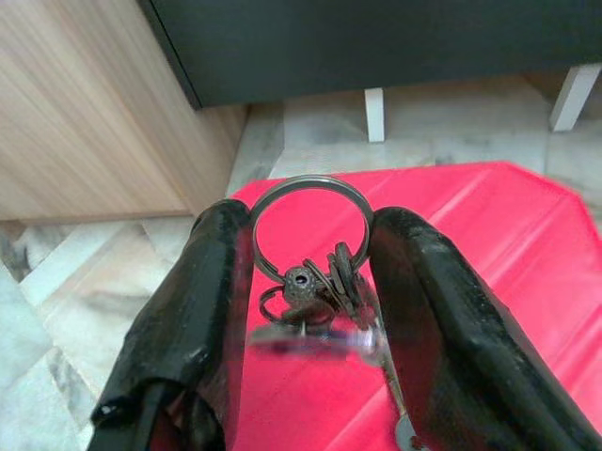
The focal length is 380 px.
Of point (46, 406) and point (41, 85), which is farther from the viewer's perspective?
point (46, 406)

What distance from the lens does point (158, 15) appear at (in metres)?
0.634

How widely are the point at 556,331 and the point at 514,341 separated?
0.177 meters

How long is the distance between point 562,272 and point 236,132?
0.878 metres

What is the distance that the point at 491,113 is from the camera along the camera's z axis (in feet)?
3.010

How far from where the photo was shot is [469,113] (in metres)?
0.932

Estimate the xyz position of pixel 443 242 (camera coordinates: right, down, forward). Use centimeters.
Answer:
(2.7, 0.5, 7.2)

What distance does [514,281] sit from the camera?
21.8cm

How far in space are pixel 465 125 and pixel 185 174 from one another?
65.6cm

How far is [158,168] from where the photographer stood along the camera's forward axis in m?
0.700

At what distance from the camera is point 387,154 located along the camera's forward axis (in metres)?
0.911

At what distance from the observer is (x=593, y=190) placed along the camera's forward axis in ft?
2.477

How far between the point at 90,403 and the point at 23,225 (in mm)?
562

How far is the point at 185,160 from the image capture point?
2.481ft

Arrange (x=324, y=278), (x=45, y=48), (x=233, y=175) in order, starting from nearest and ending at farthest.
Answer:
(x=324, y=278)
(x=45, y=48)
(x=233, y=175)

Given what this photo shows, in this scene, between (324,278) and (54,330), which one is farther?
(54,330)

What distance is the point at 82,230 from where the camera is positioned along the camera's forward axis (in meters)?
0.962

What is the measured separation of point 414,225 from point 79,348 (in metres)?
0.872

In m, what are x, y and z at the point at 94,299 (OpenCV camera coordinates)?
(-0.450, 0.176, 0.830)

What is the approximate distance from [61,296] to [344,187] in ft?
3.112

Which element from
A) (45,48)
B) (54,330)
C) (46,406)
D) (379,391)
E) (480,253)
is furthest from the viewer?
(54,330)

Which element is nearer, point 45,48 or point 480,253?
point 480,253

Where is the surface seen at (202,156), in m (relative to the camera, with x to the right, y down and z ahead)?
(-0.211, -0.135, 0.823)
